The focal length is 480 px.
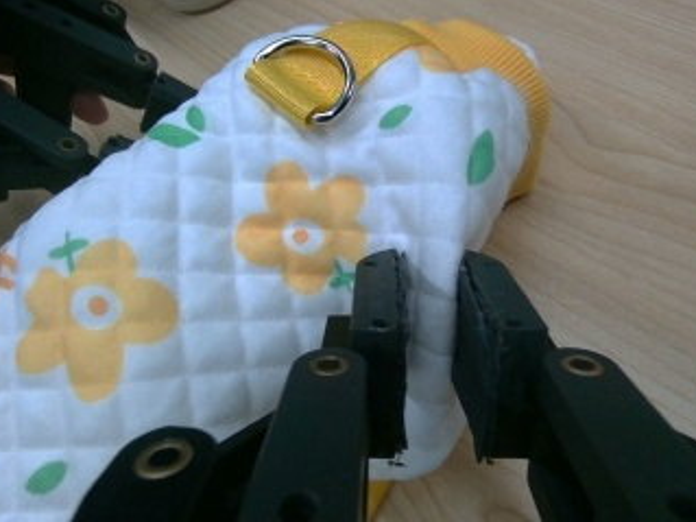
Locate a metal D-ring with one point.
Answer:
(310,79)

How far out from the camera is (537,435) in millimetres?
72

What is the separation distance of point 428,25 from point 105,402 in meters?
0.13

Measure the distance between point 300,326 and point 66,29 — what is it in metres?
0.14

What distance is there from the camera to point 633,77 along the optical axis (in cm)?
17.7

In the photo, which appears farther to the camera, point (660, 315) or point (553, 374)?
point (660, 315)

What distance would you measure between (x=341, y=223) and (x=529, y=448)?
0.06m

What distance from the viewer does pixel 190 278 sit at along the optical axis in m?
0.10

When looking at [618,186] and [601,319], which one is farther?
[618,186]

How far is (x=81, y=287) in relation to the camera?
0.10 metres

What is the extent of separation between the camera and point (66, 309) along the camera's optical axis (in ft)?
0.34

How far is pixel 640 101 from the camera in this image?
170 mm

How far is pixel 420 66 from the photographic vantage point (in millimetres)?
108

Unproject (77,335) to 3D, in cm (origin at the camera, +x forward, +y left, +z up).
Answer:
(10.3, 5.6, -1.5)

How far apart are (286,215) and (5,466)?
77 millimetres

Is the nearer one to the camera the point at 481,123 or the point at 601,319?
the point at 481,123

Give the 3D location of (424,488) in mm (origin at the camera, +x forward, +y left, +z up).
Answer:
(126, -21, -61)

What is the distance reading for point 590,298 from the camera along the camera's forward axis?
138 mm
